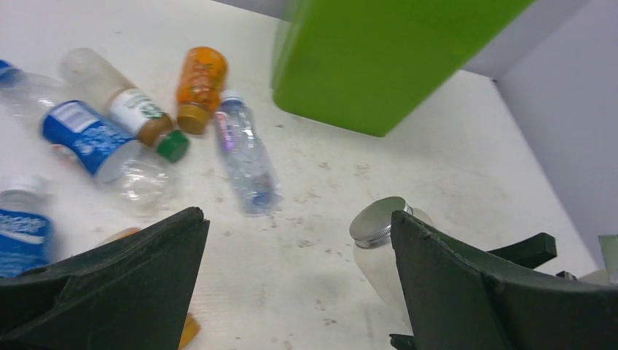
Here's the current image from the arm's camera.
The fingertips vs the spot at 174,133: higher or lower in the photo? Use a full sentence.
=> In the photo, the fingertips appear lower than the spot at 174,133.
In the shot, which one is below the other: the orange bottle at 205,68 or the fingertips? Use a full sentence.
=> In the shot, the fingertips are below the orange bottle at 205,68.
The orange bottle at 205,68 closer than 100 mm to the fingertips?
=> nope
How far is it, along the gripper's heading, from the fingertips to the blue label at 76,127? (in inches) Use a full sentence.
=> Looking down the gripper's axis, the fingertips are behind the blue label at 76,127 by 6.3 in.
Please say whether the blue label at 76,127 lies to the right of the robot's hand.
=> nope
